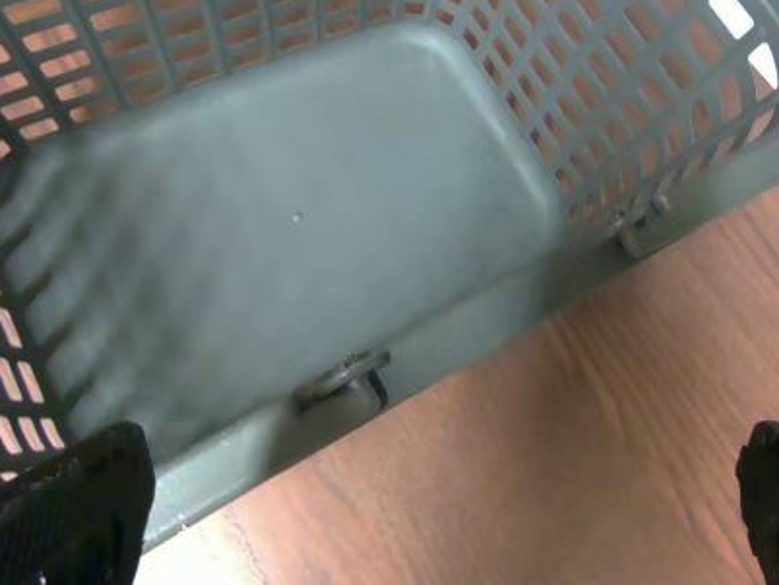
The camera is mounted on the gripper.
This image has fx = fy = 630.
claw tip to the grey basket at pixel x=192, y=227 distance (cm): 39
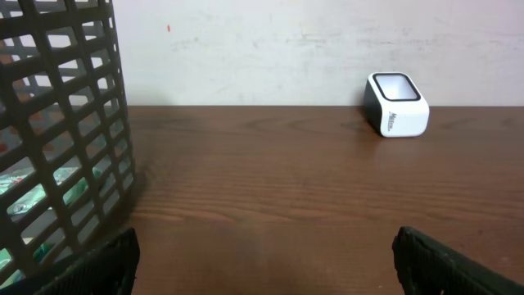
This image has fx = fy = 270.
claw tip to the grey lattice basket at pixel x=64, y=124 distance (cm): 20
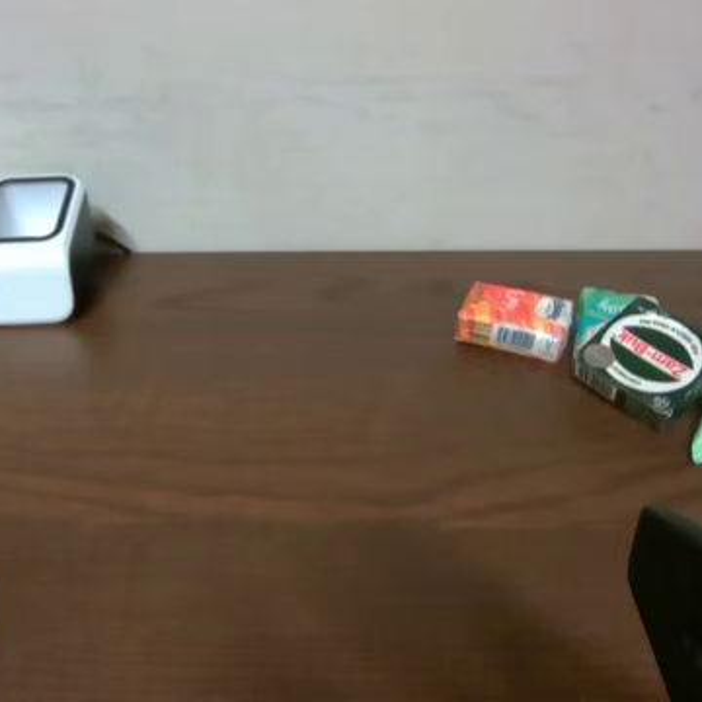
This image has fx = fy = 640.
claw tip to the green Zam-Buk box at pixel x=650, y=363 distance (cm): 36
